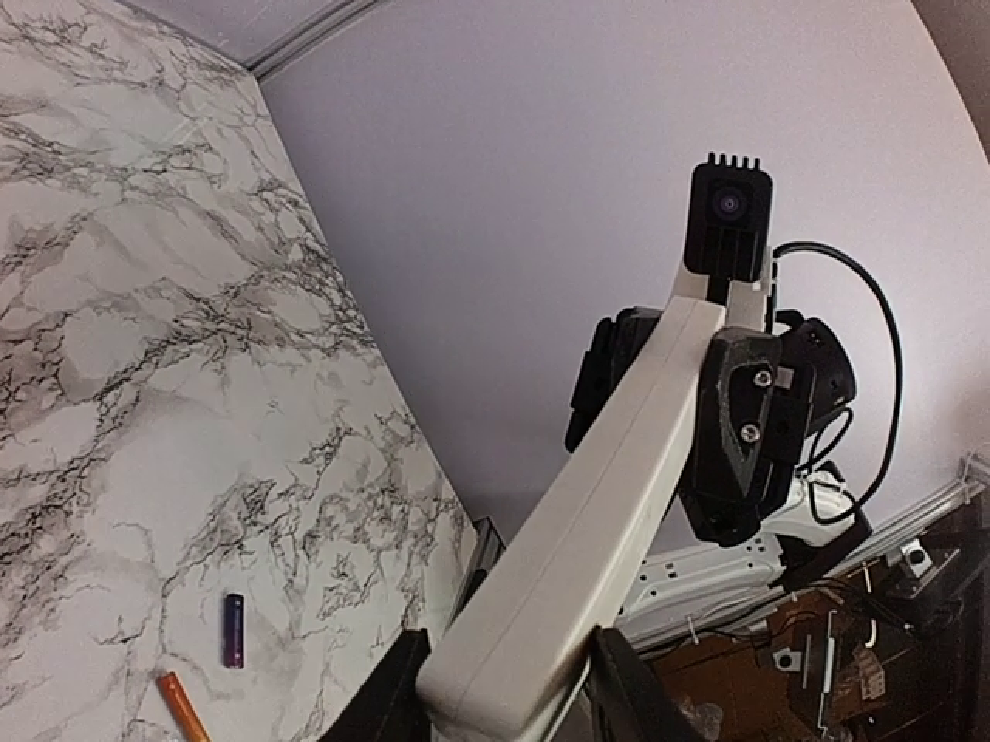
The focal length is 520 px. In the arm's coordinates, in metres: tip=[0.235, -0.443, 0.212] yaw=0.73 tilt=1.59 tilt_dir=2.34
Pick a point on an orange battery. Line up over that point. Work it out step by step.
Orange battery: at (183, 714)
Spot straight below the gripper: (510, 653)
Gap right in the image ≈ 0.042 m (measured in the arm's xy plane; from this camera angle, the point appears left of the landing spot)
Gap up in the image ≈ 0.041 m (measured in the arm's xy plane; from this camera angle, the point appears below the landing spot)
Image right, in the arm's axes = (cos(yaw), sin(yaw)) = (cos(0.73), sin(0.73)) = (0.745, 0.667)
Image up, in the arm's axes = (-sin(yaw), cos(yaw)) = (-0.667, 0.745)
Move = gap right · image right + gap up · image up = 0.042 · (0.745, 0.667) + 0.041 · (-0.667, 0.745) = (0.004, 0.059) m
Goal = tip + move = (0.235, -0.443) + (0.004, 0.059) = (0.239, -0.384) m
Length of the move = √(0.004² + 0.059²) = 0.059 m
Lined up to begin with (within 0.02 m)? 0.059 ≥ 0.02, so no
